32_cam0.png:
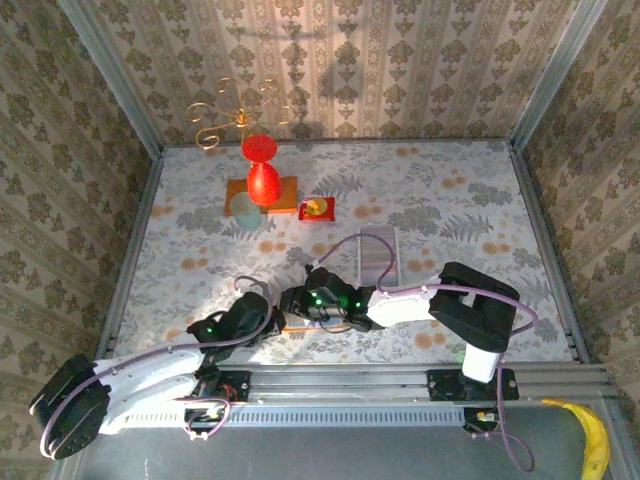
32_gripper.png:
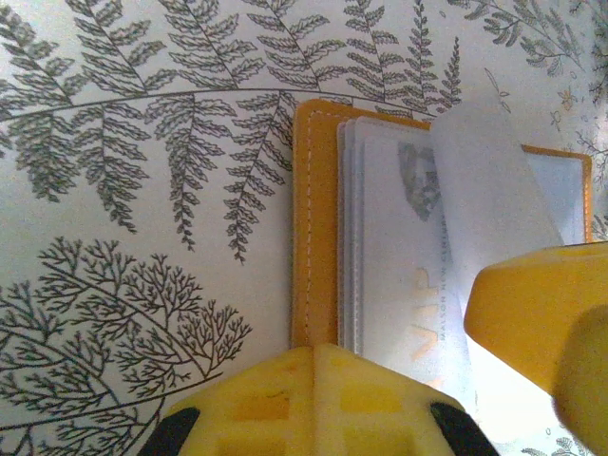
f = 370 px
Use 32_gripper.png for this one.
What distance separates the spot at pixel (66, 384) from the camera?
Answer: 7.0 centimetres
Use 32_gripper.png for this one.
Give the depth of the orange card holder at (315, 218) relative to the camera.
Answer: 9.5 centimetres
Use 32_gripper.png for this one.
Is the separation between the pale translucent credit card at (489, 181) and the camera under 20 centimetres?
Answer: Yes
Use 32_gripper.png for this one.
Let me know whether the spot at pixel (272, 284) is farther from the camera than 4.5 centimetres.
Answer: Yes
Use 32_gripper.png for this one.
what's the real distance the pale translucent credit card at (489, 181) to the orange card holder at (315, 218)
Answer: 5.3 centimetres
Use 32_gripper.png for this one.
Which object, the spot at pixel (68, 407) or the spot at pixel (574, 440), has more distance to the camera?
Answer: The spot at pixel (574, 440)
